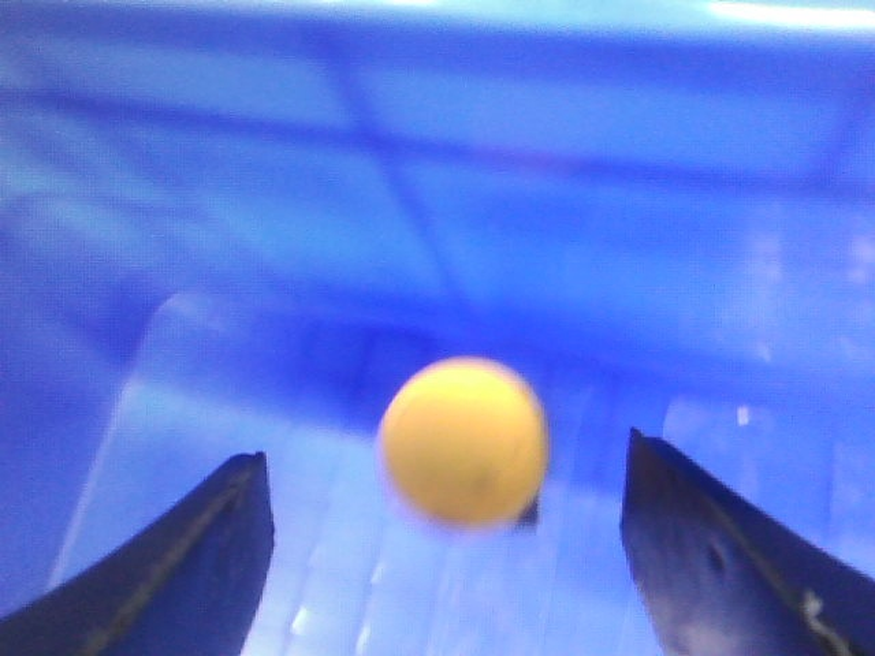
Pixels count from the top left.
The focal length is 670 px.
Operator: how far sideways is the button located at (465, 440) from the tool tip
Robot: 4mm right or so.
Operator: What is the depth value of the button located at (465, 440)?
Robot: 137mm, roughly.
